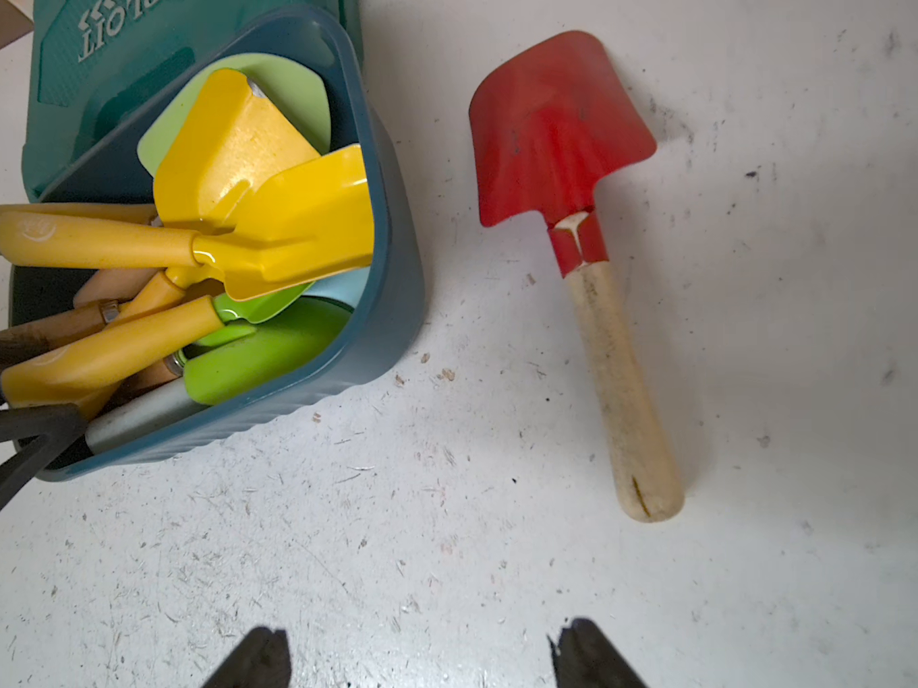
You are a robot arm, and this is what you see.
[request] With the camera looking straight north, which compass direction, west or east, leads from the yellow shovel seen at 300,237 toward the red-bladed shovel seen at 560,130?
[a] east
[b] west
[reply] a
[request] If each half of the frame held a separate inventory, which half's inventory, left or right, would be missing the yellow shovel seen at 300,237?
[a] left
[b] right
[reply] b
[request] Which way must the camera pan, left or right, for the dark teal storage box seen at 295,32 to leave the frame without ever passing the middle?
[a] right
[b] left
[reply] a
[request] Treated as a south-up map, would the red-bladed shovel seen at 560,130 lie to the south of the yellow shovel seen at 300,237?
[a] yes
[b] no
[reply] a
